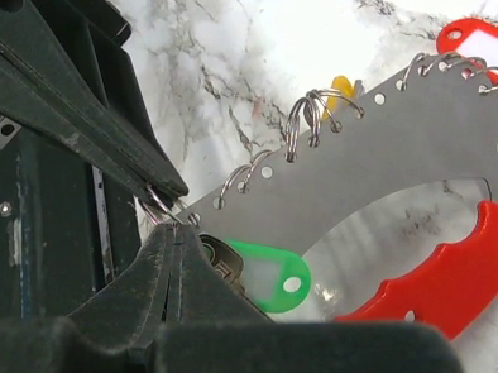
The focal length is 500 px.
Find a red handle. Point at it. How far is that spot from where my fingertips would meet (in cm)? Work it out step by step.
Where the fingertips would meet: pixel (176, 236), depth ≈ 14.9 cm
Red handle: pixel (448, 291), depth ≈ 17.1 cm
Ahead = object depth - fingertip depth = 17.1 - 14.9 = 2.2 cm
Right of the fingertips ≈ 9.3 cm
Down from the fingertips ≈ 2.2 cm
Straight-line distance = sqrt(ahead^2 + right^2 + down^2) = sqrt(2.2^2 + 9.3^2 + 2.2^2) = 9.8 cm
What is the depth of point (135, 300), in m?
0.090
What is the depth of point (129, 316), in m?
0.082
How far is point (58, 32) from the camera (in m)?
0.186
